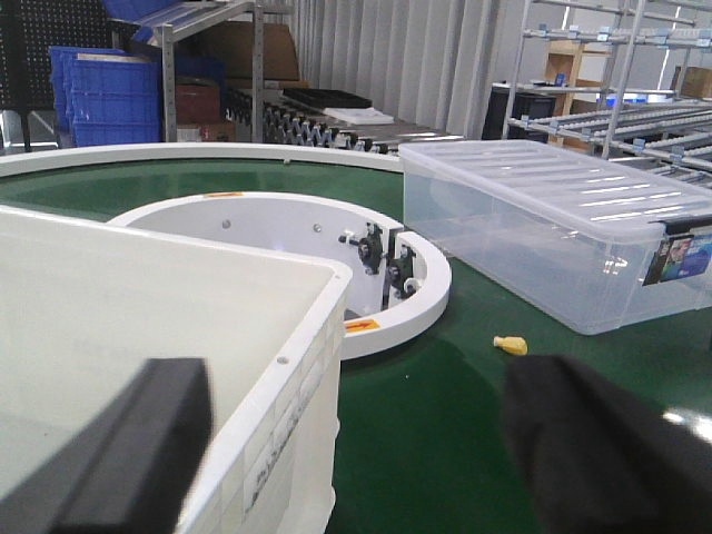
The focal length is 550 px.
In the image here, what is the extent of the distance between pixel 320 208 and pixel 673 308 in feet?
2.28

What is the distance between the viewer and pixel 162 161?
63.44 inches

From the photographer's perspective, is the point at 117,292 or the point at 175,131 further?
the point at 175,131

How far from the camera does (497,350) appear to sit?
0.76 metres

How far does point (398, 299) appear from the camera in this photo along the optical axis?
3.478ft

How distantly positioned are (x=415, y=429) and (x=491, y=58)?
2.39 m

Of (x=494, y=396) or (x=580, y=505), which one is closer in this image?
(x=580, y=505)

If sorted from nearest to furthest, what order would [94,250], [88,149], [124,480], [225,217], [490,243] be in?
[124,480] < [94,250] < [490,243] < [225,217] < [88,149]

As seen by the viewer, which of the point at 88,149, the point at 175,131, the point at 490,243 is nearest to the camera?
the point at 490,243

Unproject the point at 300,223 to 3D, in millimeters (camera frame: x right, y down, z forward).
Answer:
(-126, -61, 1232)

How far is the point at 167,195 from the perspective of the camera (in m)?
1.31

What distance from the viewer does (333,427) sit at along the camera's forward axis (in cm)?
45.0

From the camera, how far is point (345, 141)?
248.2 cm

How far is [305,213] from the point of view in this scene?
4.019 ft

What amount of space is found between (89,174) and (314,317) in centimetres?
129.9

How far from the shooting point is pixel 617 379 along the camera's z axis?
28.03 inches

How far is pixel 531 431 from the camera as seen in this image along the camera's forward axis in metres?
0.10

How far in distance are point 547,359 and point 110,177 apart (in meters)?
1.48

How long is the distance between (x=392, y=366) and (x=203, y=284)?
1.087 ft

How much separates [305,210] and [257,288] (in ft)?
2.61

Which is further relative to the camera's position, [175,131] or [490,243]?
[175,131]

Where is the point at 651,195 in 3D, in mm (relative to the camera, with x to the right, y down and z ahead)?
(496, -93, 936)

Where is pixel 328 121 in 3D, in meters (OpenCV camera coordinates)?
(-0.140, -0.641, 2.737)
